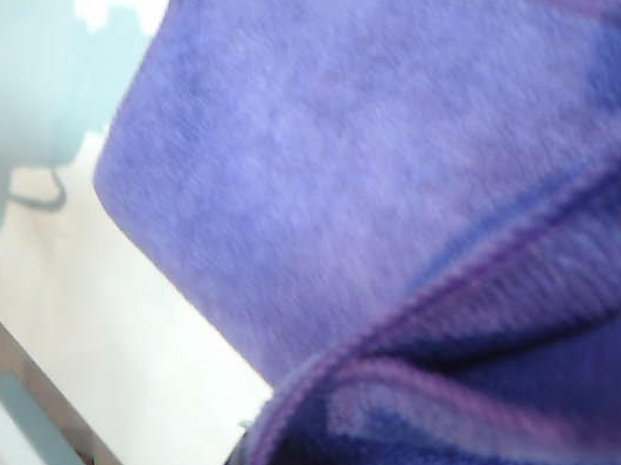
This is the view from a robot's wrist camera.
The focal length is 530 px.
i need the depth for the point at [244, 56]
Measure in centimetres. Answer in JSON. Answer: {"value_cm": 16}
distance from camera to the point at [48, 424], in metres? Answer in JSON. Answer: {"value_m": 0.35}
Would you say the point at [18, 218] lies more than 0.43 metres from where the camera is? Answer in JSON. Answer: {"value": false}
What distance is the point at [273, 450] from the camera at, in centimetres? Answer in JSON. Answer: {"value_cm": 9}
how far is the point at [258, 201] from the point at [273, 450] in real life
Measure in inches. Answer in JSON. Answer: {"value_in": 3}
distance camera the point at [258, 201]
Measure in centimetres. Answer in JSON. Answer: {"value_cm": 16}
